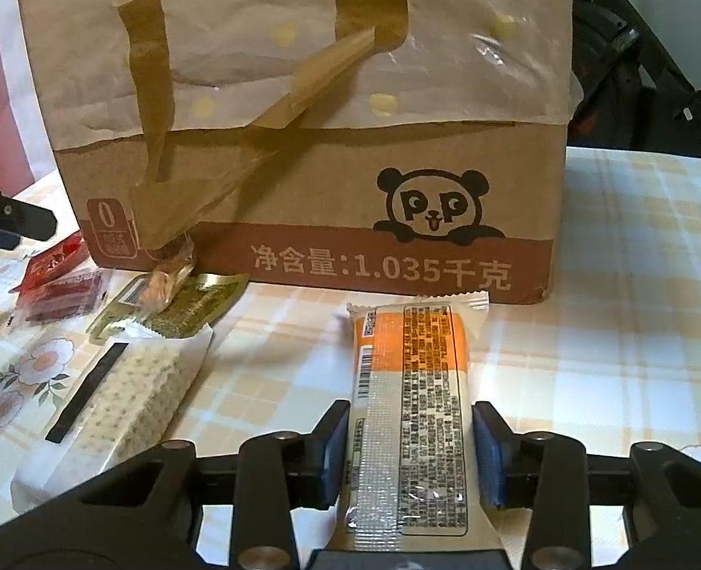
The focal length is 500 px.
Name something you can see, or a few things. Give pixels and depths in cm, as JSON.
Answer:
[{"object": "gold-wrapped snack", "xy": [179, 304], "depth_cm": 24.5}, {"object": "red packets", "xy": [59, 279], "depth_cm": 31.1}, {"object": "cardboard box", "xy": [308, 118], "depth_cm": 19.8}, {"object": "orange-and-white snack bar", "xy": [408, 386], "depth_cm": 13.5}, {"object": "white wafer pack", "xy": [126, 406], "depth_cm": 17.4}]

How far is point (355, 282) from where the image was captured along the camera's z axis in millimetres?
242

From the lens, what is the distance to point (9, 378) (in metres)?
0.230

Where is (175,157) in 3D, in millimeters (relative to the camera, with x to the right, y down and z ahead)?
(-88, -63, 232)

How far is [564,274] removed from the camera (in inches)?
9.12

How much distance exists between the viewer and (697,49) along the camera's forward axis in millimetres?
970

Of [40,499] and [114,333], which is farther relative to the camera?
[114,333]

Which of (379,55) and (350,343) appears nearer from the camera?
(379,55)

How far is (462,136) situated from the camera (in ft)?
0.599

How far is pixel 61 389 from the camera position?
0.713ft

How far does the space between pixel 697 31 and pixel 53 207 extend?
4.692ft

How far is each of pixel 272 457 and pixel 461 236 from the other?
0.474ft

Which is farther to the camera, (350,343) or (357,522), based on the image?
(350,343)

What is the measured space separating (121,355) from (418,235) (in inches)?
5.53

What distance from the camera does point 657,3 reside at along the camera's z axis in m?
1.023

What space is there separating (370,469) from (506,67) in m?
0.141

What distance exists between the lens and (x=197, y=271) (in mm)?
275

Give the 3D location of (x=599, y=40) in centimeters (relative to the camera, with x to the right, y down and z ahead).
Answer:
(58.0, -59.7, 98.5)
